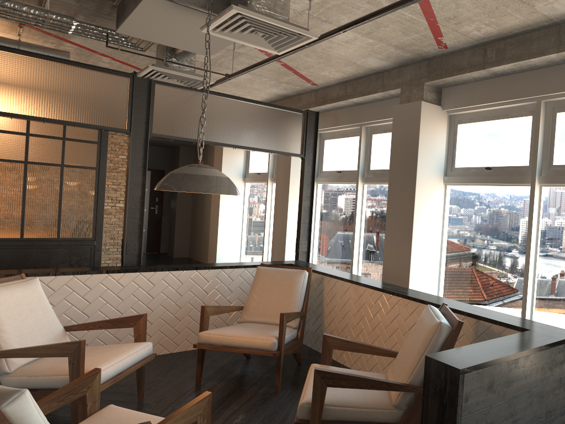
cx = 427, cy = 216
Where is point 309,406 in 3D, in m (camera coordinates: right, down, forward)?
(-0.65, 1.05, 2.53)

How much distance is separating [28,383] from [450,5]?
3.71m

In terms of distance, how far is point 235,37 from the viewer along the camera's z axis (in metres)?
3.39

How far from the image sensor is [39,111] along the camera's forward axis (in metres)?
4.23

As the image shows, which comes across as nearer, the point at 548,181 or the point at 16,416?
the point at 16,416

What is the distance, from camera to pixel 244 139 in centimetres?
554

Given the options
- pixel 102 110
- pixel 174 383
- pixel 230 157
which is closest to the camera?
pixel 174 383

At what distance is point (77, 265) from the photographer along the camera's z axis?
5337 millimetres

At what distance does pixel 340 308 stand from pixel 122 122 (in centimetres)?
294

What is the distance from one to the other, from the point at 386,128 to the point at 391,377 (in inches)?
147

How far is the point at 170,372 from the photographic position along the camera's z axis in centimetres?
394

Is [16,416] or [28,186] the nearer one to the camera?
[16,416]

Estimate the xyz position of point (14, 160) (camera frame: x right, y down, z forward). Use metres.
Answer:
(-4.42, -0.59, 4.90)

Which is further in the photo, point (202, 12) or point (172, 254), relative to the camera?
point (172, 254)

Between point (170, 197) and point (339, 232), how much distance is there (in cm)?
726

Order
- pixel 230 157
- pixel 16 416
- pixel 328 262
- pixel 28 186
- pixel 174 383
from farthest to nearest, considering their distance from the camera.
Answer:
pixel 230 157
pixel 328 262
pixel 28 186
pixel 174 383
pixel 16 416

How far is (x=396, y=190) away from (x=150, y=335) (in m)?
2.75

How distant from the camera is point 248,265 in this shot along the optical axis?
489cm

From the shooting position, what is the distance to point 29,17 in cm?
370

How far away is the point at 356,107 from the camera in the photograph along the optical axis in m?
6.20

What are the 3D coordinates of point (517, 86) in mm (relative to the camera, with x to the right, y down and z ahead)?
(837, -1214, 4301)

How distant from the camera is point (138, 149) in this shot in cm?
478

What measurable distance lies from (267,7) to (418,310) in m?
2.48
